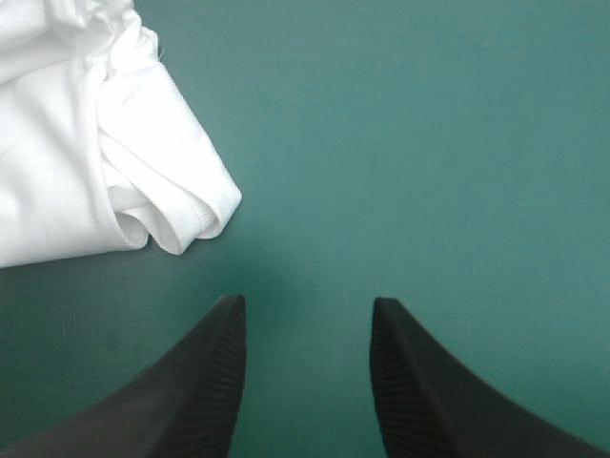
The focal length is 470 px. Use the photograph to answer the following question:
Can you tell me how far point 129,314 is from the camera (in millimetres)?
264

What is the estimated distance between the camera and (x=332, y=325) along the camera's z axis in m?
0.280

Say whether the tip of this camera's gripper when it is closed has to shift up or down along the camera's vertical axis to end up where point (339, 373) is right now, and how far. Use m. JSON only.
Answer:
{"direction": "down", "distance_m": 0.066}

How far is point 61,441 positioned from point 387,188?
252 millimetres

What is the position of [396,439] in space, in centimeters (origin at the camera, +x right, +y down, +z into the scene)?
(1.9, 4.7, 9.6)

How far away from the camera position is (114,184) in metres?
0.246

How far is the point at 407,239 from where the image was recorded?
0.961ft

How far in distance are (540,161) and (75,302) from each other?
0.297 m

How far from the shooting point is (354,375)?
0.279 meters

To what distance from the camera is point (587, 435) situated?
0.971ft

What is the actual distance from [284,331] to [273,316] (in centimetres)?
1.1

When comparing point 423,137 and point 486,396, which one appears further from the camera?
point 423,137

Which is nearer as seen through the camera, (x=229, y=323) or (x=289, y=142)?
(x=229, y=323)

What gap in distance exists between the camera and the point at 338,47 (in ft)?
0.984

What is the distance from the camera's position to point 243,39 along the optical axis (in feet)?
0.955

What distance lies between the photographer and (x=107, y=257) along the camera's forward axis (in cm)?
26.6

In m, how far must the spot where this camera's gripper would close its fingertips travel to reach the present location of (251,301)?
0.158

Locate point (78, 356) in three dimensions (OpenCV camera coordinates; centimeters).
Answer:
(-12.2, 8.1, 25.8)

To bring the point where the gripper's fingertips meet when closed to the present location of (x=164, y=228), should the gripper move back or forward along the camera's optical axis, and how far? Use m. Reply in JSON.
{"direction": "forward", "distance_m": 0.137}

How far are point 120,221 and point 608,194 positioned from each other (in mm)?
309

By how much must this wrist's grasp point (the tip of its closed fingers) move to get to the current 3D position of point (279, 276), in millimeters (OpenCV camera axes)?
(-16, 9, 156)

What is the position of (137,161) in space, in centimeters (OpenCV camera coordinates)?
(-8.8, -2.4, 25.0)

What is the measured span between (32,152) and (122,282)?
0.084 metres

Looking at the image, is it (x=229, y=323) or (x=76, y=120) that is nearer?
(x=229, y=323)

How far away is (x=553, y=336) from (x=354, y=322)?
0.424 feet
